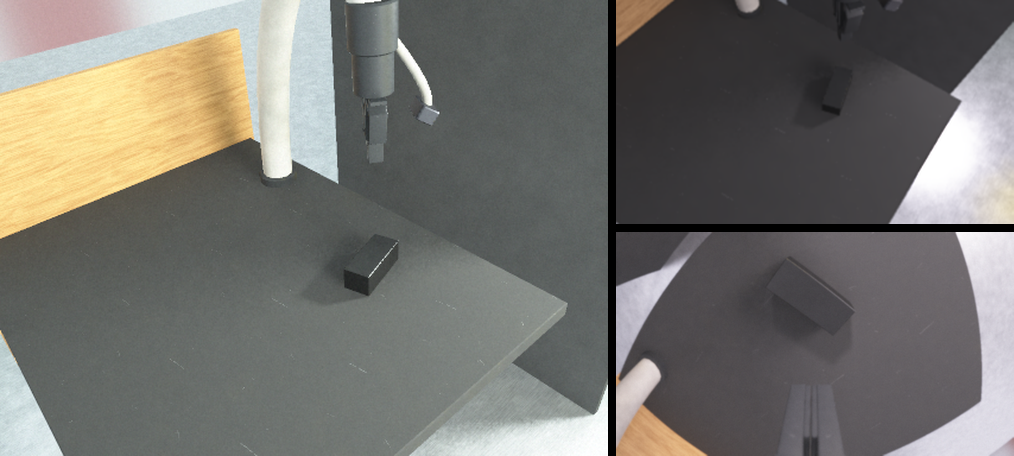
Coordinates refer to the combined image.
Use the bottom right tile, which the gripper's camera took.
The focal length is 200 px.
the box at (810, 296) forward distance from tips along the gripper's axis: 0.191 metres.
